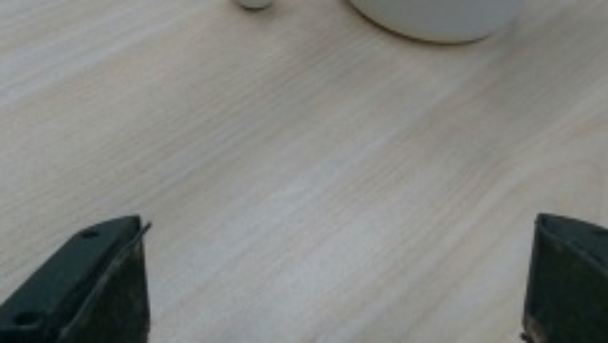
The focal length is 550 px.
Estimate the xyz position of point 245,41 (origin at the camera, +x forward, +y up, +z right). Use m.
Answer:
(0.188, 0.043, -0.020)

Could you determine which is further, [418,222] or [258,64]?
[258,64]

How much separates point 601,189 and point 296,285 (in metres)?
0.099

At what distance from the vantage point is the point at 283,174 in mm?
156

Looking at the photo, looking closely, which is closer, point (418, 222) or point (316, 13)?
point (418, 222)

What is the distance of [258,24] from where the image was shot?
19.4 cm

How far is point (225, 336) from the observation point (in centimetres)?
12.5

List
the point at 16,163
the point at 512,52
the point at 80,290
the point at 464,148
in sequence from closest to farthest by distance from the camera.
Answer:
1. the point at 80,290
2. the point at 16,163
3. the point at 464,148
4. the point at 512,52

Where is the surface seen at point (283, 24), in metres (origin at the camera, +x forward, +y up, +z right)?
(0.196, 0.051, -0.007)

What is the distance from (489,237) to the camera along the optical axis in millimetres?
151

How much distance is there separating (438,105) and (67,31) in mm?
123

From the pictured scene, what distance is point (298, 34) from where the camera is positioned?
19.4 cm

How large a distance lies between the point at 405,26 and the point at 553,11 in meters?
0.068

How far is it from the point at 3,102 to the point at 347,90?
103mm

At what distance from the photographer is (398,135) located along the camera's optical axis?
170mm

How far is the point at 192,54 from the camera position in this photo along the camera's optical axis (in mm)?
181

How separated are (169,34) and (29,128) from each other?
56mm

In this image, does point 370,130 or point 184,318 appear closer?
point 184,318

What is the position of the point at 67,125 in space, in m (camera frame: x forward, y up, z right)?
(0.158, 0.013, -0.068)

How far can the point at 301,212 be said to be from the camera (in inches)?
5.86

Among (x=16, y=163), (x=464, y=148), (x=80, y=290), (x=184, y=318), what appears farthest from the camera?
(x=464, y=148)

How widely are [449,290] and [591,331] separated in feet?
0.202

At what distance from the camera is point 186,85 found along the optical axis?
173mm
